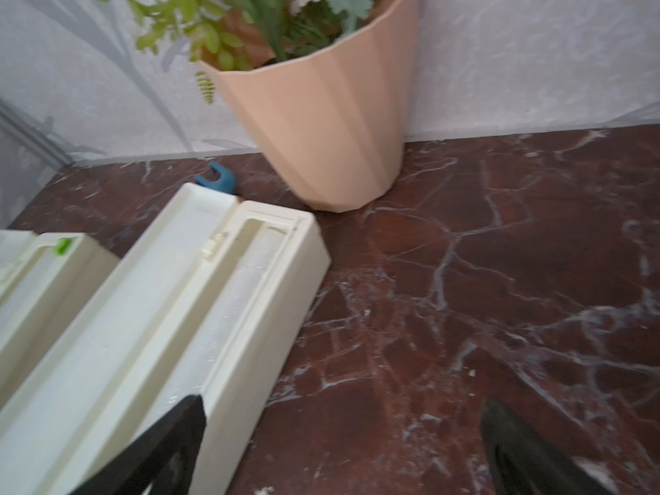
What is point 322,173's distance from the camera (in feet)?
0.95

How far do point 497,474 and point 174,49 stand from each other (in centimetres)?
55.3

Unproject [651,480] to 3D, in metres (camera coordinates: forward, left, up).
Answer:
(0.171, -0.206, -0.139)

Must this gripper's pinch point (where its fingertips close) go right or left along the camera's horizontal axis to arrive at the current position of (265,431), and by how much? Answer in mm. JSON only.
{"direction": "left", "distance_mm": 61}

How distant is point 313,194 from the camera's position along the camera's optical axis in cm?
32.8

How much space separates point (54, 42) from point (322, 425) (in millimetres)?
658

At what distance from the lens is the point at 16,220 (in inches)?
23.28

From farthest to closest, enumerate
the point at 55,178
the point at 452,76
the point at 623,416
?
1. the point at 55,178
2. the point at 452,76
3. the point at 623,416

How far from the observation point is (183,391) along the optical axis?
224mm

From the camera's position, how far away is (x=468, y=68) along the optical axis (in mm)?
337

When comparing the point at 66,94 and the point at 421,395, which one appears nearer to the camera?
the point at 421,395

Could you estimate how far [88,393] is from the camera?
0.749 ft

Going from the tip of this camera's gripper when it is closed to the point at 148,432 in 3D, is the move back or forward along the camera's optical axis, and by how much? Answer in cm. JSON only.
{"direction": "back", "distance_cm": 1.9}

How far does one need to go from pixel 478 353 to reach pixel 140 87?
62.0 cm

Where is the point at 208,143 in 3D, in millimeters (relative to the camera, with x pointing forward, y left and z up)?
(552, 237, 189)

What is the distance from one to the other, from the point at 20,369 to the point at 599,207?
616mm

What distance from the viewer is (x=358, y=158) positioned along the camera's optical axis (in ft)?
0.90

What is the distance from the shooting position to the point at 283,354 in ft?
0.88

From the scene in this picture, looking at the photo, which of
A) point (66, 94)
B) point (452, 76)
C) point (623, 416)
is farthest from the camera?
point (66, 94)

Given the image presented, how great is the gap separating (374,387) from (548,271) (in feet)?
0.62

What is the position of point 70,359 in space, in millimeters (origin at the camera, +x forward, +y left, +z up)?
(246, 224, -90)

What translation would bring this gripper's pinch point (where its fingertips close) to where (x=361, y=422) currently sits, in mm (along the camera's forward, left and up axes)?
(138, -24, -86)

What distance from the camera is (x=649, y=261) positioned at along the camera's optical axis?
23.4 cm

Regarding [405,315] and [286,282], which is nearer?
[286,282]

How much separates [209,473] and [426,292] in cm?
23.0

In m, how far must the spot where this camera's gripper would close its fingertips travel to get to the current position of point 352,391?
0.17

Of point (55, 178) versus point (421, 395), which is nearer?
point (421, 395)
